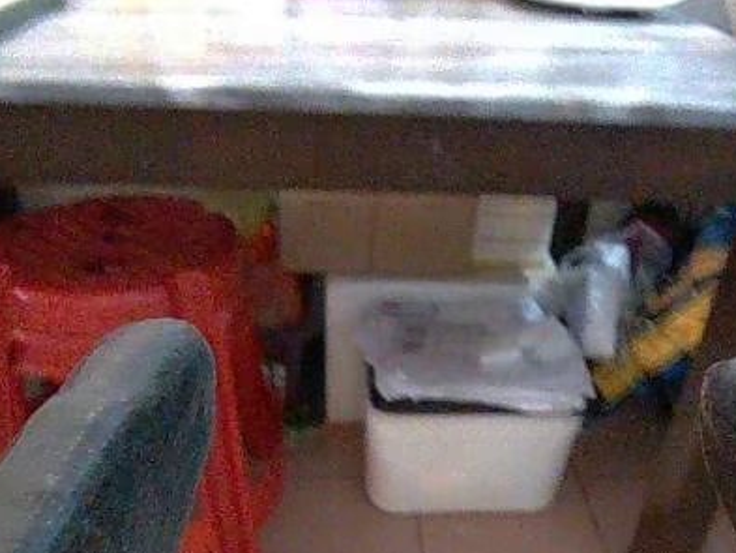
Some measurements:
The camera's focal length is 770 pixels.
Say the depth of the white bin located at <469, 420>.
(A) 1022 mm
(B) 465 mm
A
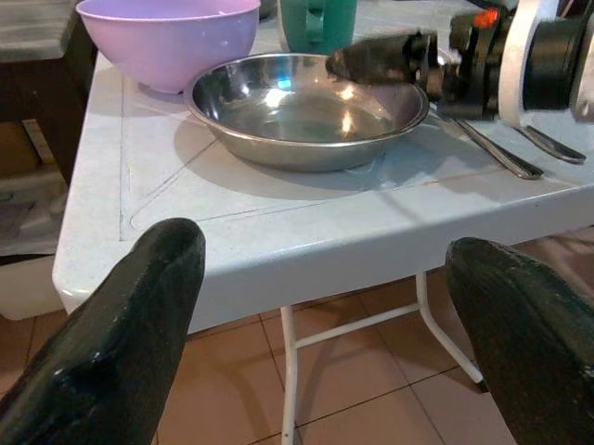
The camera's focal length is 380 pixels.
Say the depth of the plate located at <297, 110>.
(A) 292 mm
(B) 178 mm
A
